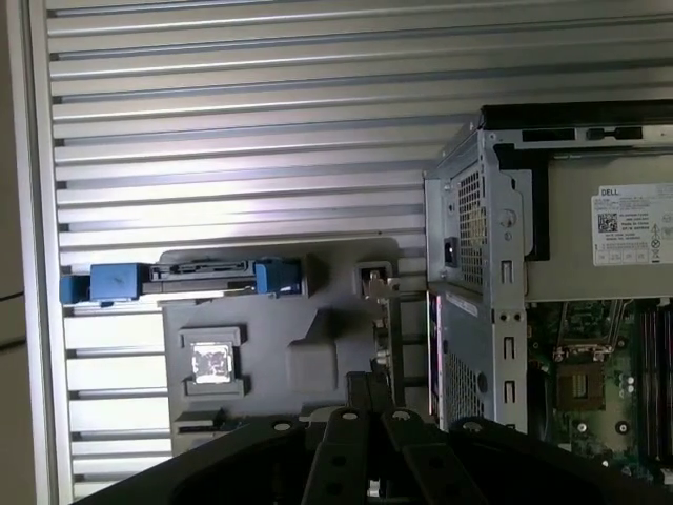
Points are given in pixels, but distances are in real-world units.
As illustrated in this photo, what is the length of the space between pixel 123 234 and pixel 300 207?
0.549 ft

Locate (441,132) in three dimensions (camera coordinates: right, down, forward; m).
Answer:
(0.094, -0.113, 0.374)

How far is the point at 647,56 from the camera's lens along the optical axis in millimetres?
367

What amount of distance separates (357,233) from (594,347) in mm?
229

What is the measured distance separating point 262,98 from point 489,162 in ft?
0.806

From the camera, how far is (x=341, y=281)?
373 mm

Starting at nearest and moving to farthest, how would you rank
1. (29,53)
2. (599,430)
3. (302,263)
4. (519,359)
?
1. (519,359)
2. (302,263)
3. (599,430)
4. (29,53)

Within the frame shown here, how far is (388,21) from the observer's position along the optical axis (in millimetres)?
374

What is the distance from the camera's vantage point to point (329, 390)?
0.778 ft

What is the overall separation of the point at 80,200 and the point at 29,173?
54 mm

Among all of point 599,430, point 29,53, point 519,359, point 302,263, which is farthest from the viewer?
point 29,53

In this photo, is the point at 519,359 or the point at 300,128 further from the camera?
the point at 300,128

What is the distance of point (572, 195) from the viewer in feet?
0.717

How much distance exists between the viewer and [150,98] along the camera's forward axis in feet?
1.255

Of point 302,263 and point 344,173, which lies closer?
point 302,263

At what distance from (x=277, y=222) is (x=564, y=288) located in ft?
0.798

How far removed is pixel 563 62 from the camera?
370mm

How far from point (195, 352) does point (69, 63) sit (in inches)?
11.58

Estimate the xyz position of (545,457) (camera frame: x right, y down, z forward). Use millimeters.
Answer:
(46, 44, 91)

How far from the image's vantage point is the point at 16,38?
0.385m

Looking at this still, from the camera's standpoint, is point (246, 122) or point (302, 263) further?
point (246, 122)

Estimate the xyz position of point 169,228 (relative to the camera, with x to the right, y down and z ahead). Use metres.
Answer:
(-0.155, -0.026, 0.383)

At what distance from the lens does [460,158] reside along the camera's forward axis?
27.6 cm
